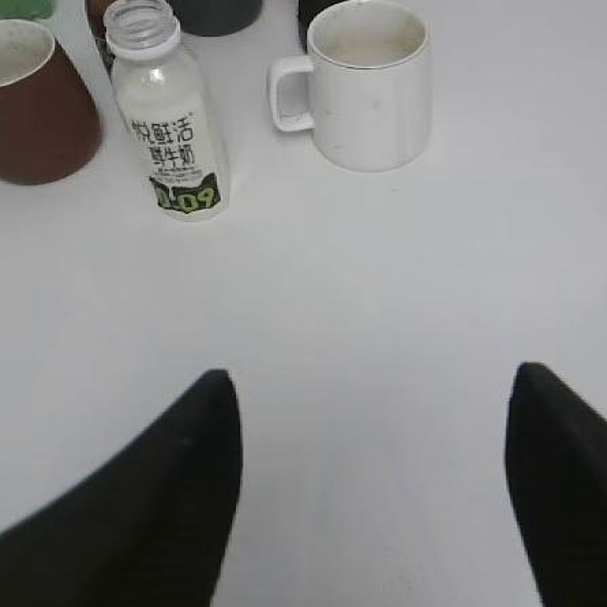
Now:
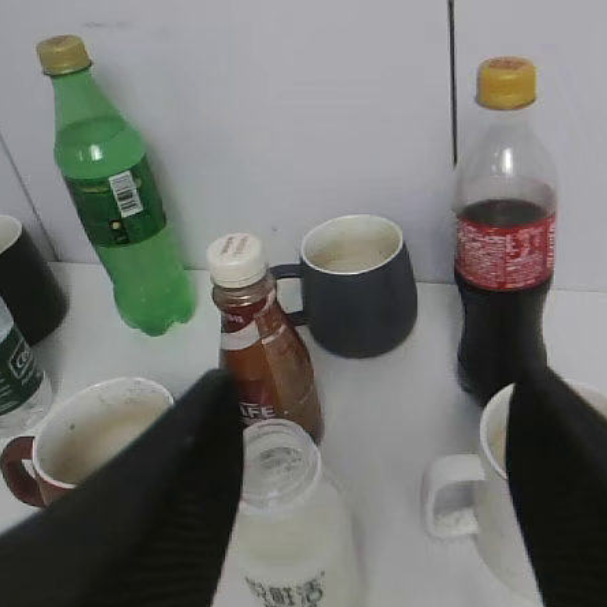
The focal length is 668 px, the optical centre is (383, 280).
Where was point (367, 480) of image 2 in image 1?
[228, 114]
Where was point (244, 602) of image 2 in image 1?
[136, 189]
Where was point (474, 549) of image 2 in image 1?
[312, 144]
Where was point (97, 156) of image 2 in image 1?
out of view
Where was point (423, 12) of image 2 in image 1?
out of view
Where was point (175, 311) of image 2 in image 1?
[37, 5]
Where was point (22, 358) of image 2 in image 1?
out of view
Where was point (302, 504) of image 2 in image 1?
[167, 53]
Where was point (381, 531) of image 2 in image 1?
[241, 143]
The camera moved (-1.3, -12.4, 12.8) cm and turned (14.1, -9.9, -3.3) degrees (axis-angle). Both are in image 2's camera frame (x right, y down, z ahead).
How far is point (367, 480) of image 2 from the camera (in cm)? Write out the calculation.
In image 1: (228, 114)
Lens distortion: small
Without the rotation = (228, 114) rotated by (-14.1, 9.9, 3.3) degrees = (354, 279)
Parallax in y = 279 - 480 = -201 px
Pixels from centre = 279 - 280 = -1 px
Depth = (focal length × move down - pixels from centre × move ahead) / parallax = (668 × (-12.4) - (-1) × 12.8) / (-201) = (-8283.2 - (-12.8)) / (-201) = -8270.4 / (-201) = 41.1 cm
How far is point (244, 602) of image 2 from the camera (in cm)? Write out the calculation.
In image 1: (136, 189)
Lens distortion: small
Without the rotation = (136, 189) rotated by (-14.1, 9.9, 3.3) degrees = (262, 345)
Parallax in y = 345 - 602 = -257 px
Pixels from centre = 345 - 280 = 65 px
Depth = (focal length × move down - pixels from centre × move ahead) / parallax = (668 × (-12.4) - 65 × 12.8) / (-257) = (-8283.2 - 832) / (-257) = -9115.2 / (-257) = 35.5 cm
